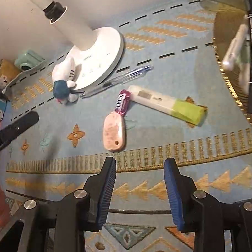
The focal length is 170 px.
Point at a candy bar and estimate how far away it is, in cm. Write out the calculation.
Position in the image: (122, 102)
Endpoints: (120, 114), (125, 89)
Span in pixels = √((125 - 120)² + (114 - 89)²) = 25 px
Physical span ≈ 3.7 cm
Distance from the camera = focal length × physical span / span in pixels = 170 × 3.7 / 25 = 25.2 cm
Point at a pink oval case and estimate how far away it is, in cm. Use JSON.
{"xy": [113, 131], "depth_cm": 24.5}
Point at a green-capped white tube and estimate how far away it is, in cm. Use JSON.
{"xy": [167, 104], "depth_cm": 22.1}
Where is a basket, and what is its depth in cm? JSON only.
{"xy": [230, 79], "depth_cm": 13.1}
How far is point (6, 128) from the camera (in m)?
0.157
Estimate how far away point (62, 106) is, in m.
0.333
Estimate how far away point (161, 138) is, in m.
0.223
